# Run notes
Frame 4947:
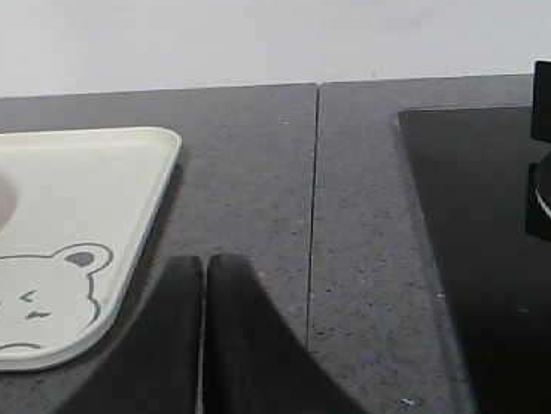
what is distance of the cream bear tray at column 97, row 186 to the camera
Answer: 481 millimetres or so.
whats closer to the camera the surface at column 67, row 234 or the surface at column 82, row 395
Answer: It looks like the surface at column 82, row 395 is nearer.
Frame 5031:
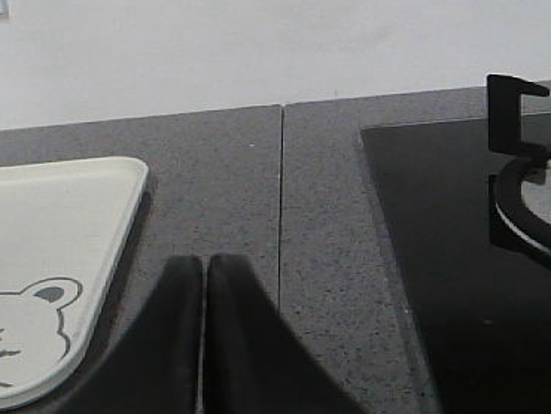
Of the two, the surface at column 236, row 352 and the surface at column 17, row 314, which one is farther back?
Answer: The farther one is the surface at column 17, row 314.
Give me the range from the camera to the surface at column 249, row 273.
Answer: Somewhere near 114 millimetres.
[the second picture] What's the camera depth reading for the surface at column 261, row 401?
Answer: Around 79 millimetres.
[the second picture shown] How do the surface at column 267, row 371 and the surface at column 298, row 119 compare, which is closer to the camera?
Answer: That's the surface at column 267, row 371.
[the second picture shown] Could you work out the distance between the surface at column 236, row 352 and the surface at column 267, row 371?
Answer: Just about 6 millimetres.
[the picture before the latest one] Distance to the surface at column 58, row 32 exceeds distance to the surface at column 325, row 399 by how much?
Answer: The gap is 586 millimetres.
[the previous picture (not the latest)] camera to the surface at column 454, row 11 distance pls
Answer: Roughly 645 millimetres from the viewpoint.
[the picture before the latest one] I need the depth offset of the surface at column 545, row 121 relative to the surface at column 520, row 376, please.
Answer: The surface at column 545, row 121 is farther by 170 millimetres.
